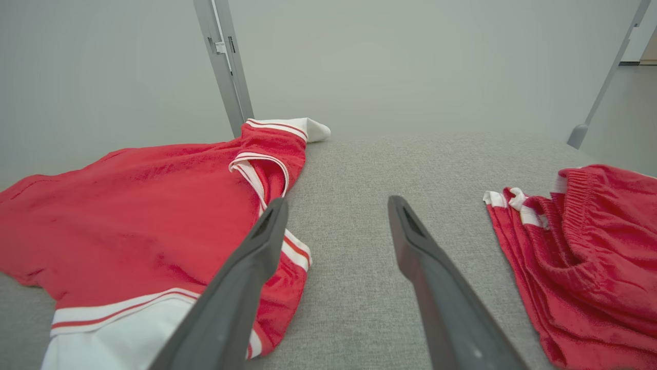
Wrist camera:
> I want to know how far the spot at [231, 195] is from the metal post at pixel [223, 61]. (in mm) Leave out the unit.
490
> What's farther from the viewpoint: the metal post at pixel [223, 61] or the spot at [120, 214]?
metal post at pixel [223, 61]
> In this image, which is closer: the spot at [244, 208] or the spot at [321, 331]?
spot at [321, 331]
